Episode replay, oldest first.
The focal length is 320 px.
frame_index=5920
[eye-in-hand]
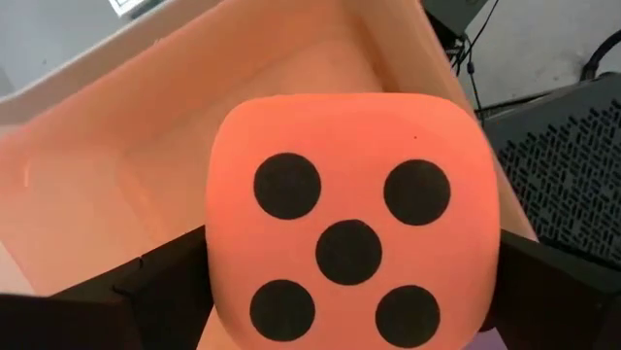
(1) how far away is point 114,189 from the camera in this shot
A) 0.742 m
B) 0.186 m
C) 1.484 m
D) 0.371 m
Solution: B
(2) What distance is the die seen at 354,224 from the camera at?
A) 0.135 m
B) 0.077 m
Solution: B
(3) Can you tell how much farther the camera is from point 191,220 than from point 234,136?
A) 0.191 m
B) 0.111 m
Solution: B
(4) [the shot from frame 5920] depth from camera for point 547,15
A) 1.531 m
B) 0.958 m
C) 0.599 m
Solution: B
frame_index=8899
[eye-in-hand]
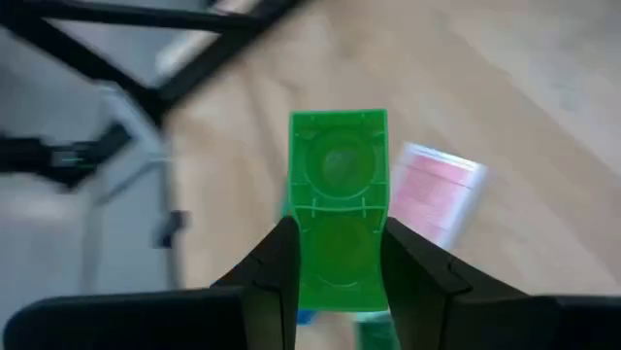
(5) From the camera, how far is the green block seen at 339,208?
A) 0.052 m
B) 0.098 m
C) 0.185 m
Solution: B
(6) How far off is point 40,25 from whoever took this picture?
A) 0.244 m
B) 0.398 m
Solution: B
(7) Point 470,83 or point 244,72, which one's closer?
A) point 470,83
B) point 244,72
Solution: A
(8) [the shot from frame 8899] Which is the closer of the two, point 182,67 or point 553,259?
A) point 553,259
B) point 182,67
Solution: A
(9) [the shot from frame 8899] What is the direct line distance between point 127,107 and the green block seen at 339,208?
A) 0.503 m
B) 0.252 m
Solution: A
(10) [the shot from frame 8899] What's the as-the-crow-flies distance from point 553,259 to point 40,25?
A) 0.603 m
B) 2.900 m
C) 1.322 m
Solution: A
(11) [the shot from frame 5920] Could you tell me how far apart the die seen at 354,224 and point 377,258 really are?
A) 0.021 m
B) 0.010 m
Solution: B
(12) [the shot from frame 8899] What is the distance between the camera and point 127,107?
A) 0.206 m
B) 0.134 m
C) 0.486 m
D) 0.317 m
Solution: C
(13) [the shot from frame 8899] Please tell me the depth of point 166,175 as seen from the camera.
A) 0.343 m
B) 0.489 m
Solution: B
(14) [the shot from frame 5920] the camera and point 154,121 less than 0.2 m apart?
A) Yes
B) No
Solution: A
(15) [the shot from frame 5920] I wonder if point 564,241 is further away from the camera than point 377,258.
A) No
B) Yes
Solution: B
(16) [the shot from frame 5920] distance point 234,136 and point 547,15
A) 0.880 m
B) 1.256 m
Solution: B
